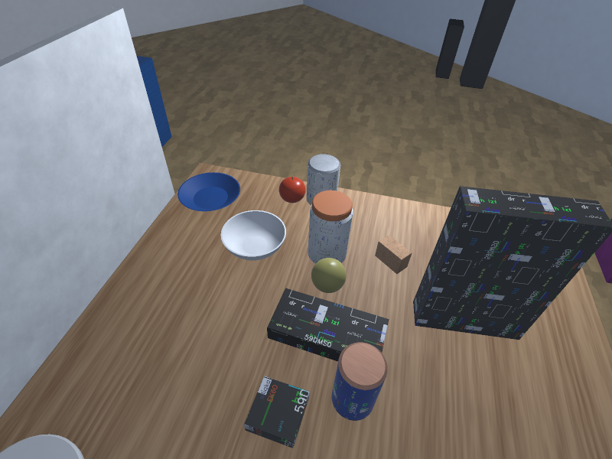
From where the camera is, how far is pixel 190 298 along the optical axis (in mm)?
711

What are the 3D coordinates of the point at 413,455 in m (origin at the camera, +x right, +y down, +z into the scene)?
(0.153, 0.321, 0.536)

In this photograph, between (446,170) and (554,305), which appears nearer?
(554,305)

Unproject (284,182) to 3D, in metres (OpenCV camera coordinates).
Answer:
(-0.051, -0.110, 0.882)

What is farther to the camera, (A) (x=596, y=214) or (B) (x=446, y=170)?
(B) (x=446, y=170)

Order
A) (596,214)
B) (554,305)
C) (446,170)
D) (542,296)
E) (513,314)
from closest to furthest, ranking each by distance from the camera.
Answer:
(596,214)
(542,296)
(513,314)
(554,305)
(446,170)

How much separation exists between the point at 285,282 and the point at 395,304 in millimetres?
216

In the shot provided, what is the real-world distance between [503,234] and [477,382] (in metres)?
0.266

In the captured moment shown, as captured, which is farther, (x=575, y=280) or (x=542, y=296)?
(x=575, y=280)

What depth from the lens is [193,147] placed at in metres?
2.229

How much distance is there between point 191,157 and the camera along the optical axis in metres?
2.156

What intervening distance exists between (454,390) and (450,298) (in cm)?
14.5

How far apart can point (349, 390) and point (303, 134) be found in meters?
2.041

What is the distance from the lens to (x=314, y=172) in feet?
2.729

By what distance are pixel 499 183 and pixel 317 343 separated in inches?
72.71

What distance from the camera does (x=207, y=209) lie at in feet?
2.883

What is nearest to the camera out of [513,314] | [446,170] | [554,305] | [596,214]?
[596,214]

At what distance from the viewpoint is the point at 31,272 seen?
69.5 cm

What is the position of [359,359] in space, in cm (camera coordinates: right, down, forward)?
(7.1, 17.4, 50.7)

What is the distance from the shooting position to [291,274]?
0.759 m

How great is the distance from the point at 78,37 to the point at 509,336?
0.949 meters

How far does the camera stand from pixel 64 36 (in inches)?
26.24

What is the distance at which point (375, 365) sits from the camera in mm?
502
